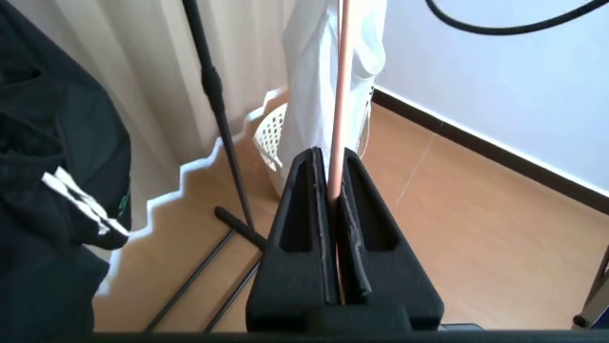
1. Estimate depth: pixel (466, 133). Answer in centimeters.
Roughly 144.6 cm
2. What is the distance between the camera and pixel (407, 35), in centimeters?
Roughly 131.8 cm
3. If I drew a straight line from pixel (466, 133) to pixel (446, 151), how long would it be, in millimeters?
Roughly 118 mm
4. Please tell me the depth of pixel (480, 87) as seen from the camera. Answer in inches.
Roughly 50.1 in
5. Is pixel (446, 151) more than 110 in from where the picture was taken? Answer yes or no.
No
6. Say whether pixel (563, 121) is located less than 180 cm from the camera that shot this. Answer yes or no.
Yes
